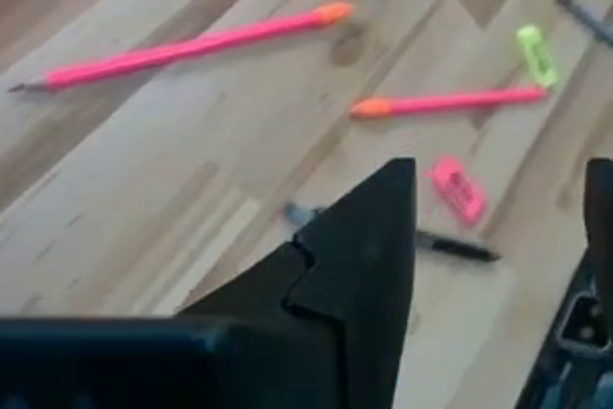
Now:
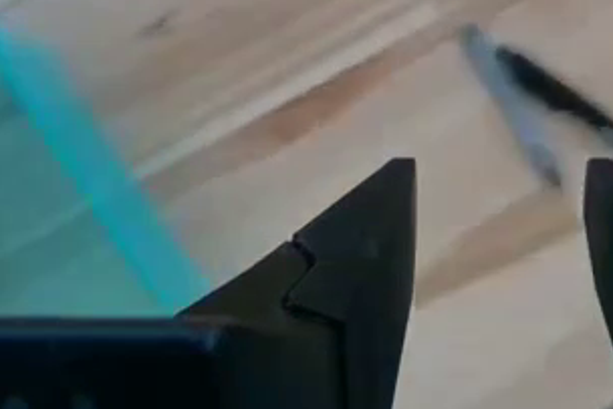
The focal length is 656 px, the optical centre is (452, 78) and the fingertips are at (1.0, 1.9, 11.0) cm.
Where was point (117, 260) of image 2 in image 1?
out of view
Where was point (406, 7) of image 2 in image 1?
[235, 206]
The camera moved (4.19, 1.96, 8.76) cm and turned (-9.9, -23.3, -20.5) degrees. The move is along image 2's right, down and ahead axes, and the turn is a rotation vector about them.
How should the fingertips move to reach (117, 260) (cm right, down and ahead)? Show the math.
In image 1: out of view, so can't triangulate
Depth ~ 25.9 cm
Right of the camera = (x - centre x) * depth / focal length = (117 - 452) * 25.9 / 656 = -13.2 cm
Down from the camera = (y - centre y) * depth / focal length = (260 - 78) * 25.9 / 656 = 7.2 cm
From the fingertips = (right, down, depth) - fingertips = (-13.2, 7.2, 25.9) - (1.0, 1.9, 11.0) = (-14.2, 5.3, 14.9) cm
Between the fingers? no
